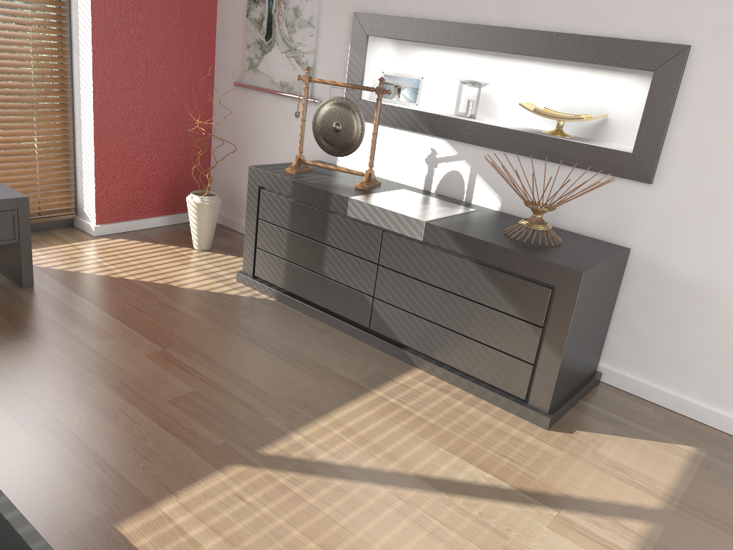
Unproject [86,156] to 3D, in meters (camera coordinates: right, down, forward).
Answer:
(-1.58, -0.67, 3.58)

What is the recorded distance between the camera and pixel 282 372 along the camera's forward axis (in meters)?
2.47

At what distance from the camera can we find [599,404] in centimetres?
254

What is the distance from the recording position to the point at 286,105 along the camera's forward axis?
362 cm

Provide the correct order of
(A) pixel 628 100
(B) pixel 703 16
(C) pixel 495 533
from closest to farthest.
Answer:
1. (C) pixel 495 533
2. (B) pixel 703 16
3. (A) pixel 628 100

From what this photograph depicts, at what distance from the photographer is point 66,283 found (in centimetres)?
299

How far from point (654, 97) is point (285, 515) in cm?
197

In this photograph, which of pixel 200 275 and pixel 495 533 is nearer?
pixel 495 533

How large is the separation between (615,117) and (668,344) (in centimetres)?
99

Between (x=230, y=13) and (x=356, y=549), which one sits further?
(x=230, y=13)

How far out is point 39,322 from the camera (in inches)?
102

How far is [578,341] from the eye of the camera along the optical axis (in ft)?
7.68

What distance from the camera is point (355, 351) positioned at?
2.71 meters

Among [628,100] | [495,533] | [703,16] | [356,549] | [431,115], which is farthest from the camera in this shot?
[431,115]

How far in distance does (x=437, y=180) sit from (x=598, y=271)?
3.46 feet

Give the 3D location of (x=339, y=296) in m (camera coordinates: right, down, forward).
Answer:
(-0.12, 0.10, 2.87)

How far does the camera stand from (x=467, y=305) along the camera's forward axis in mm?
2449

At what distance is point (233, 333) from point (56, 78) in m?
1.85

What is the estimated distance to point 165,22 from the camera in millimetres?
3605

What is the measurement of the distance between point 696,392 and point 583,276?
829mm

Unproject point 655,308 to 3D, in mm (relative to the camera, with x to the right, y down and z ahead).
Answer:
(1161, 134, 2552)

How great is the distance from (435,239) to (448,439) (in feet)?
2.51

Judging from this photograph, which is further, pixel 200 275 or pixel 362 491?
pixel 200 275
